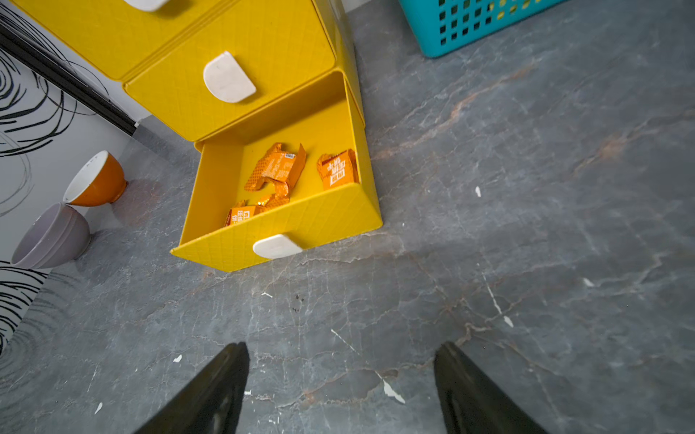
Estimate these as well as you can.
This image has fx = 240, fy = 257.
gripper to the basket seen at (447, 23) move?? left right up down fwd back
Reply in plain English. 4.0 in to the right, 5.5 in up and 9.1 in forward in the gripper frame.
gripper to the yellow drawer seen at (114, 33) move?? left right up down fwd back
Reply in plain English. 6.9 in to the left, 4.8 in up and 6.3 in forward in the gripper frame.
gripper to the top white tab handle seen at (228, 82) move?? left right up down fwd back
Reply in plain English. 3.9 in to the left, 3.6 in up and 6.8 in forward in the gripper frame.
